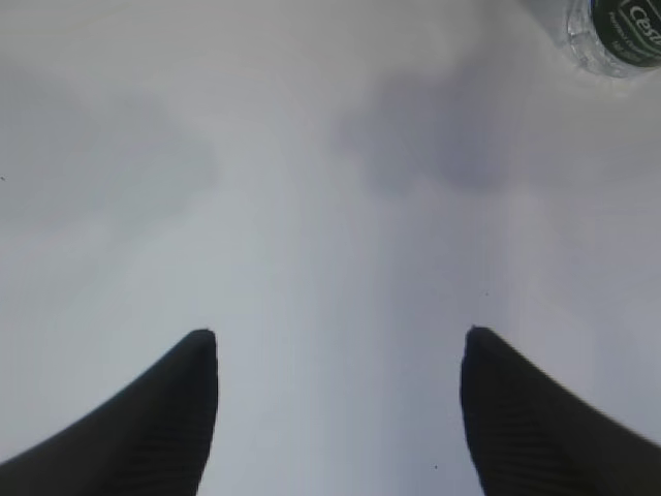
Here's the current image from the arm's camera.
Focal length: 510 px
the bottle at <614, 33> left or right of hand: right
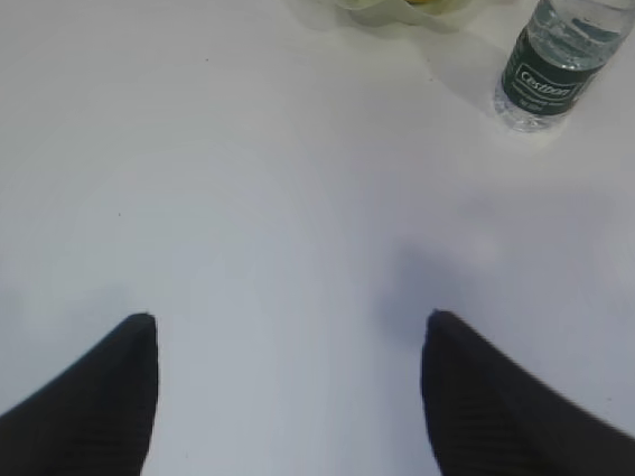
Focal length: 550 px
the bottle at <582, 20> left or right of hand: right
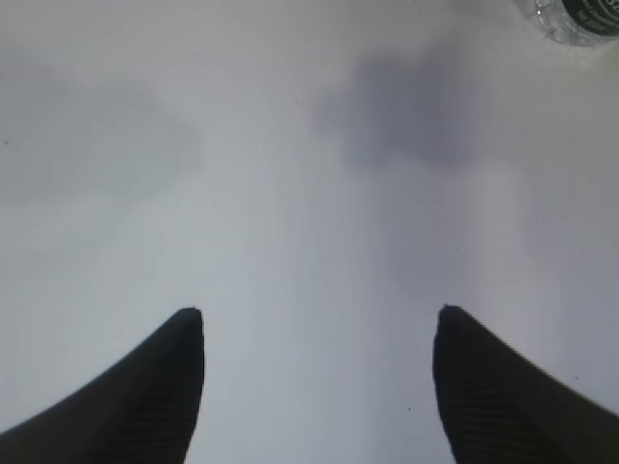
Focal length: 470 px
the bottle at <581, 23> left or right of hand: right
